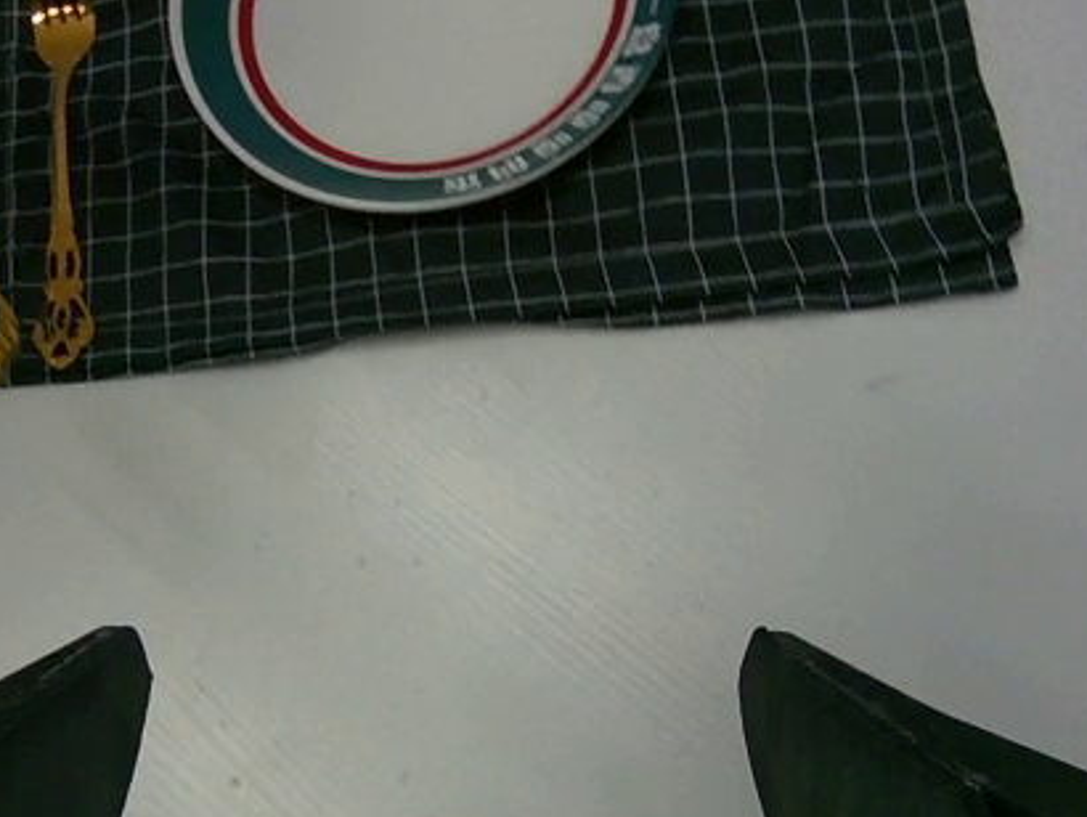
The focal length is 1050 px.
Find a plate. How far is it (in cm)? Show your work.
Pixel: (425, 17)
Edges: (171, 42), (664, 42)
Span in the image = 664 - 171 = 493 px
Physical span: about 19.0 cm
Depth = focal length * physical span / span in the image = 1050 * 19.0 / 493 = 40.5 cm
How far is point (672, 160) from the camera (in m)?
0.38
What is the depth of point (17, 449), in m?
0.41
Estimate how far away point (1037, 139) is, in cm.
37.4
